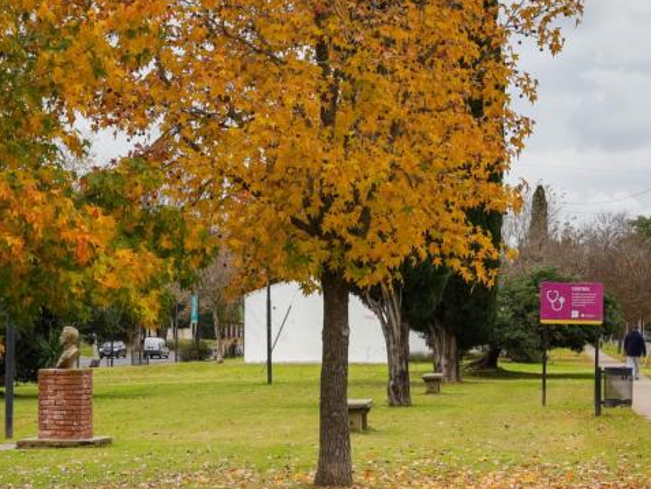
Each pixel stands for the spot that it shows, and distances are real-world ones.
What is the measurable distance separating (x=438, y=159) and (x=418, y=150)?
230mm

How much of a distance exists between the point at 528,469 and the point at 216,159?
6.05m

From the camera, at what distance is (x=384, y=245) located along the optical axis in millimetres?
13817

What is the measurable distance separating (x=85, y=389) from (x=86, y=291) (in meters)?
9.82

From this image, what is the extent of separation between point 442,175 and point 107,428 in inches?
541

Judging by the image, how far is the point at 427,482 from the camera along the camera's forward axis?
15174 mm

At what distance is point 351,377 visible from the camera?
49.8m

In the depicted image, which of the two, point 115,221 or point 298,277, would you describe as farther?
point 298,277

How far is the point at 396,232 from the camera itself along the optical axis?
13.9 m

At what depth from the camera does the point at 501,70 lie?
15.1 meters

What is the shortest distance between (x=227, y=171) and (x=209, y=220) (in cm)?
71

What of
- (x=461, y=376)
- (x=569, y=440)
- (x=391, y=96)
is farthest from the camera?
(x=461, y=376)

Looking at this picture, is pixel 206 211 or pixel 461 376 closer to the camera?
pixel 206 211

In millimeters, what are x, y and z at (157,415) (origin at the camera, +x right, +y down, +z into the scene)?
(-3650, 3729, 29344)

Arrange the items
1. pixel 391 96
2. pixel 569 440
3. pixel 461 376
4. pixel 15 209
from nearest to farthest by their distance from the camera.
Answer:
pixel 15 209, pixel 391 96, pixel 569 440, pixel 461 376

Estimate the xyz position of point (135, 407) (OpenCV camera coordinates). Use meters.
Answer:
(-4.56, 3.92, 32.41)

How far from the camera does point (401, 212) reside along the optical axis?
13.5m

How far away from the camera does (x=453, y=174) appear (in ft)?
47.2

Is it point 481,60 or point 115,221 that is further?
point 481,60

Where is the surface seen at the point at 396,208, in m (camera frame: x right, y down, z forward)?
(0.70, -0.36, 13.44)

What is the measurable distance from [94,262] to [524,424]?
50.1ft

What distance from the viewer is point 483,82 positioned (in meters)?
15.4

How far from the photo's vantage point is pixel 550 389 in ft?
128
